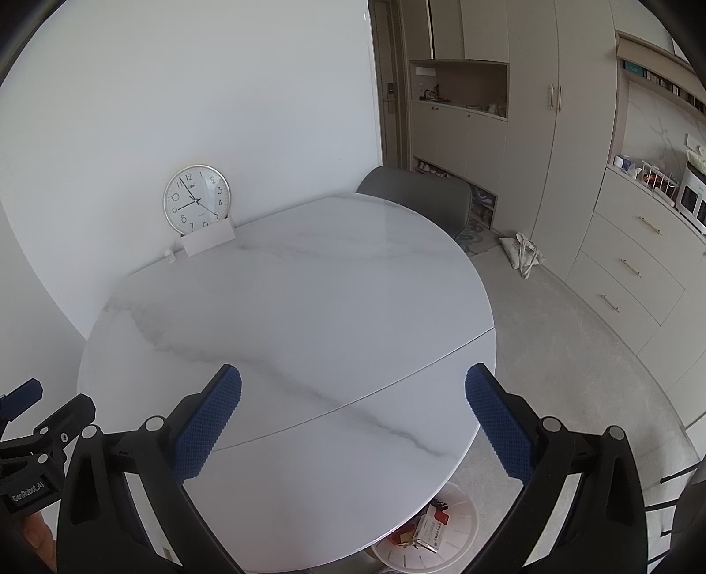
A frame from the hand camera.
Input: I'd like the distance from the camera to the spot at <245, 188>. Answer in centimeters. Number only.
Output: 88.8
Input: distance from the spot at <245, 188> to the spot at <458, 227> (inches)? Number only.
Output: 30.3
